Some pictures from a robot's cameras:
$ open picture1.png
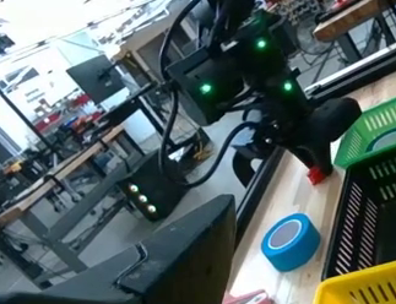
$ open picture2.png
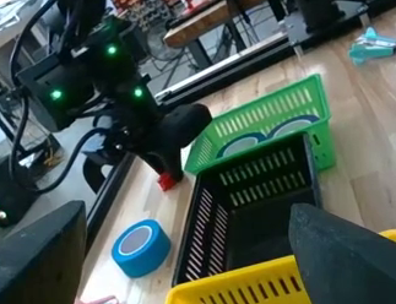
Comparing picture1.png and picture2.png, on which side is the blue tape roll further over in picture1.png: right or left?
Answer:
right
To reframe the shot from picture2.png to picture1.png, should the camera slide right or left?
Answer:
left
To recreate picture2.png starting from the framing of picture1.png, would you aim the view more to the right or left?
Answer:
right
